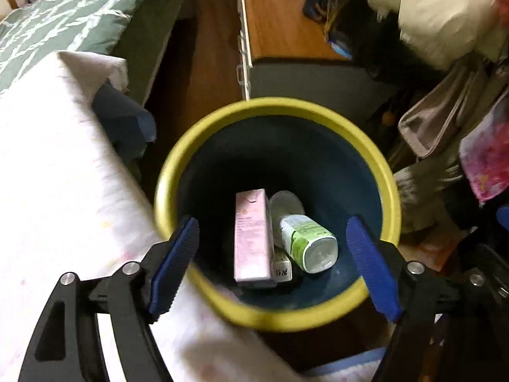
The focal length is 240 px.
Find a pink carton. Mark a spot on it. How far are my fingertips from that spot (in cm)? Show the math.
Where the fingertips would meet: pixel (269, 221), depth ~ 13.1 cm
Pink carton: pixel (253, 247), depth ~ 25.9 cm
Ahead = object depth - fingertip depth = 25.9 - 13.1 = 12.8 cm
Right of the fingertips ~ -1.8 cm
Down from the fingertips ~ 6.6 cm
Straight-line distance = sqrt(ahead**2 + right**2 + down**2) = sqrt(12.8**2 + (-1.8)**2 + 6.6**2) = 14.5 cm
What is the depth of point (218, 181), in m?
0.293
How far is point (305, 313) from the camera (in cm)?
16.3
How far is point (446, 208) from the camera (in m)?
0.331
